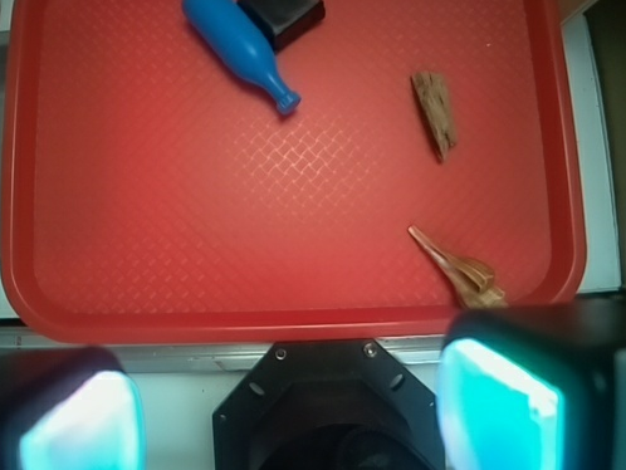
The photo places the black block at [282, 9] at a depth of 29 cm.
The 3D distance between the red tray at [164, 244] and the blue toy bottle at [235, 43] comes to 15 cm.
From the look of it, the blue toy bottle at [235, 43] is 28 cm from the camera.
